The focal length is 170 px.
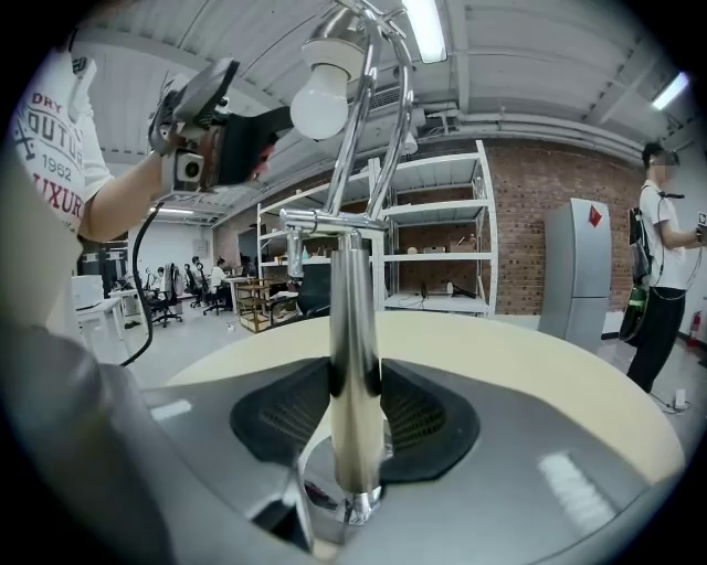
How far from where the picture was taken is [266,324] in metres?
2.225

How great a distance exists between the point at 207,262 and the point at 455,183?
6.635 m

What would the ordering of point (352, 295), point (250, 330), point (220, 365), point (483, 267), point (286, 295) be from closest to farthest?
point (352, 295) → point (220, 365) → point (483, 267) → point (286, 295) → point (250, 330)

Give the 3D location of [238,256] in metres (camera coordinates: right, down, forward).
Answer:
(-3.012, -0.617, 3.706)

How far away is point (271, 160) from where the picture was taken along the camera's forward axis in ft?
7.227

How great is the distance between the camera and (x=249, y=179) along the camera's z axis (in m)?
0.151

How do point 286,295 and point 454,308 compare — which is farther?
point 286,295

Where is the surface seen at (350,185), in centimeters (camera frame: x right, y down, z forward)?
(-5.8, -96.3, 155.7)

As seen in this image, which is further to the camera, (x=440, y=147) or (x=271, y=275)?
(x=271, y=275)

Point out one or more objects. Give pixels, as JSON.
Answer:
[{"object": "joint", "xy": [326, 221]}]

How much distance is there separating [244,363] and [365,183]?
5.581 feet

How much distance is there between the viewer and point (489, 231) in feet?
4.578

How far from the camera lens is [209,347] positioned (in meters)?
1.799

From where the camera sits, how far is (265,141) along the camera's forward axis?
132 millimetres

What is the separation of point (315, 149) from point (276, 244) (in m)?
1.612

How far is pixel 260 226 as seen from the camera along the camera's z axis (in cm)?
218.3

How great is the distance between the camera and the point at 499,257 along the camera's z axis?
1.393 m

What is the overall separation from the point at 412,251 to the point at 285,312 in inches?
73.82
